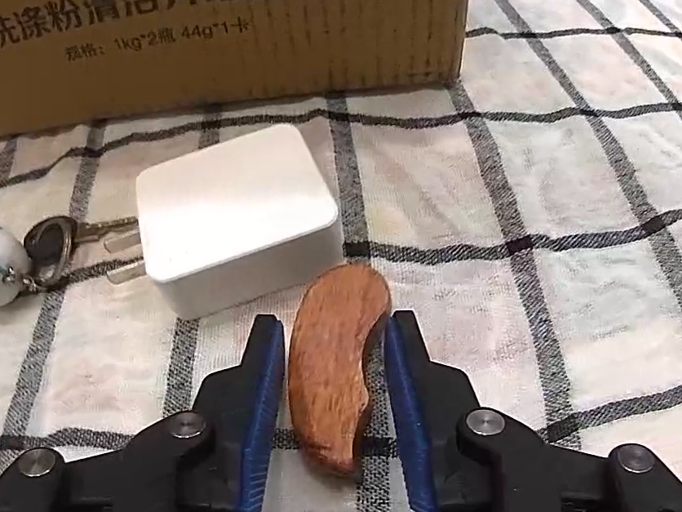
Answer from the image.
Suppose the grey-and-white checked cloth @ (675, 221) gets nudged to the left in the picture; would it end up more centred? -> yes
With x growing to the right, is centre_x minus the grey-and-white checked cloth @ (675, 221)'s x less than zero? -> yes
